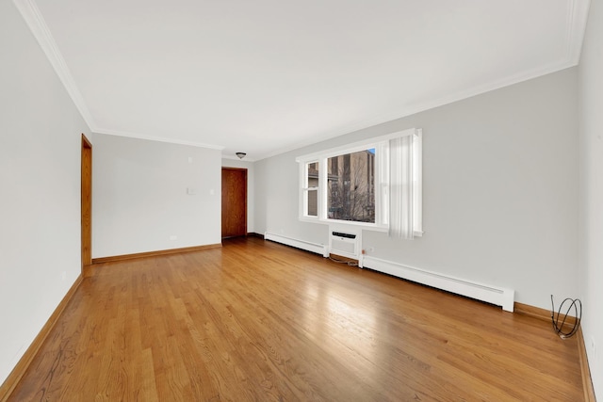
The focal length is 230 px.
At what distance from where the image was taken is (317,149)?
5086mm

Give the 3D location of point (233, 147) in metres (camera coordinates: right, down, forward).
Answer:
(-1.67, -1.32, 5.73)

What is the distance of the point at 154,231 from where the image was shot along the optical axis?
192 inches

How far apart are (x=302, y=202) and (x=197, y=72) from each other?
3556mm

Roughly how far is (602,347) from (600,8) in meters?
1.75

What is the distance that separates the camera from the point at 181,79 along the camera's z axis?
99.7 inches

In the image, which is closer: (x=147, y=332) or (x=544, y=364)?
(x=544, y=364)

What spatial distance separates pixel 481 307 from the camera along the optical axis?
2572 mm

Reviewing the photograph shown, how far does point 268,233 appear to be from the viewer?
6668mm

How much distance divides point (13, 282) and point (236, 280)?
221 cm

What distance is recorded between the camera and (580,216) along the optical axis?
202 cm

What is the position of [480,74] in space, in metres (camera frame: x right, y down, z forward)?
(1.85, -1.30, 2.42)

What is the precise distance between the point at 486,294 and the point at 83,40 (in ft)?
15.0

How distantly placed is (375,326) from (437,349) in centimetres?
51

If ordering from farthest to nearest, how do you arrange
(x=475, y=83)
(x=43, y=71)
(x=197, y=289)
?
(x=197, y=289)
(x=475, y=83)
(x=43, y=71)

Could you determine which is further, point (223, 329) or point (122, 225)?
point (122, 225)

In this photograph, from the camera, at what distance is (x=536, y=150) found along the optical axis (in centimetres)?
233

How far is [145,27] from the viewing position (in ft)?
5.80

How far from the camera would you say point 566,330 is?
6.90ft

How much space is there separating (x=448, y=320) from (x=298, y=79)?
2884mm

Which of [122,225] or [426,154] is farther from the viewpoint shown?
[122,225]

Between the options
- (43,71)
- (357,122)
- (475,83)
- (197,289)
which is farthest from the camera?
(357,122)

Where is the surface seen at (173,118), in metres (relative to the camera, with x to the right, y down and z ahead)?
(-2.05, -1.33, 3.75)
